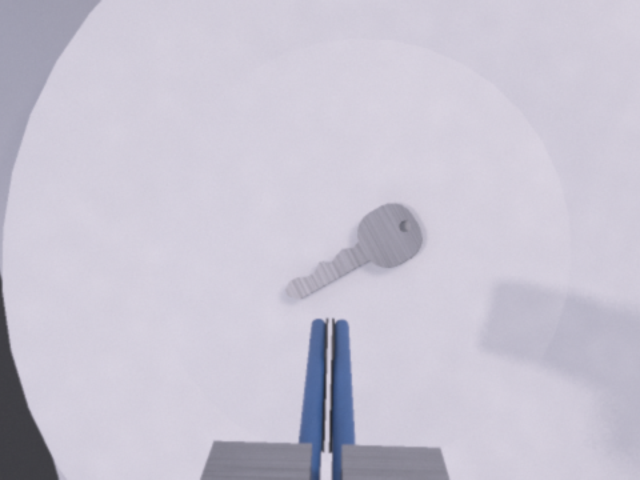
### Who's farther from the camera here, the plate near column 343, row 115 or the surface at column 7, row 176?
surface at column 7, row 176

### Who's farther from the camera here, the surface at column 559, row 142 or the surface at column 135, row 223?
surface at column 135, row 223

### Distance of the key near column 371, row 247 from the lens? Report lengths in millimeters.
218

